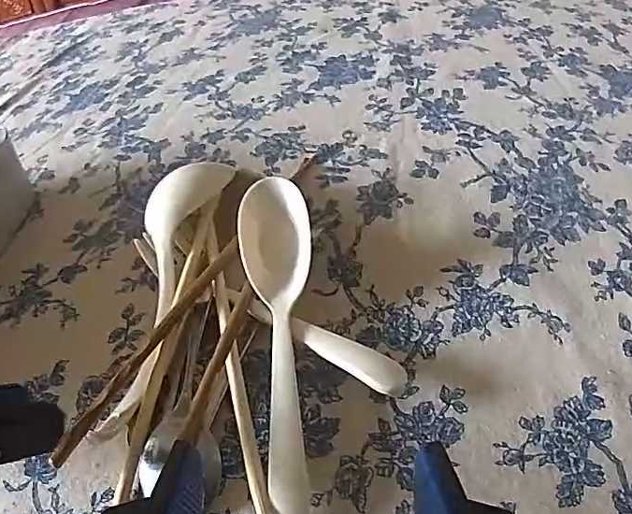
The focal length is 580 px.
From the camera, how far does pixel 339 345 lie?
219 mm

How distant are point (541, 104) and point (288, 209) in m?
0.229

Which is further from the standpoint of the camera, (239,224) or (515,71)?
(515,71)

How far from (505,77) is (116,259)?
1.023 ft

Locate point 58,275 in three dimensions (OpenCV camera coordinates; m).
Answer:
(-0.142, 0.008, 0.297)

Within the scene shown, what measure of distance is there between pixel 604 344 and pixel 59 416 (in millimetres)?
218

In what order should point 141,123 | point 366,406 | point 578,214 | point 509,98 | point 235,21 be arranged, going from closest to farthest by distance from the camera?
point 366,406
point 578,214
point 509,98
point 141,123
point 235,21

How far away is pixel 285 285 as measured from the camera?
24.7 cm

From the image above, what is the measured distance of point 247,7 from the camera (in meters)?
0.613

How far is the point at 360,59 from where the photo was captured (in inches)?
18.16

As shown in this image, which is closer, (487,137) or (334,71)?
(487,137)

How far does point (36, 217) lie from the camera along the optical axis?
0.344 meters

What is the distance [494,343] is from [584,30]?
1.377 feet

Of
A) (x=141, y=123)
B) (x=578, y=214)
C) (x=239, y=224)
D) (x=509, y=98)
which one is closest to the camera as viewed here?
(x=239, y=224)

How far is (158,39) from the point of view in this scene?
0.573 metres

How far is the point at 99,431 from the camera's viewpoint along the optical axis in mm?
216

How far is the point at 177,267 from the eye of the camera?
0.870 feet

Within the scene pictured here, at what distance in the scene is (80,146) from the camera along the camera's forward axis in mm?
410

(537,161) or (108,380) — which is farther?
(537,161)

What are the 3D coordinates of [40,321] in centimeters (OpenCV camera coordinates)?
(-14.1, 3.1, 27.0)

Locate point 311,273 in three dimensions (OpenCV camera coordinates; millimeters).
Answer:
(-2, 8, 273)

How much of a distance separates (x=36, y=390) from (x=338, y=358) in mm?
140

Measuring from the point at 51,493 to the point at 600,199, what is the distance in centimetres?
30.8
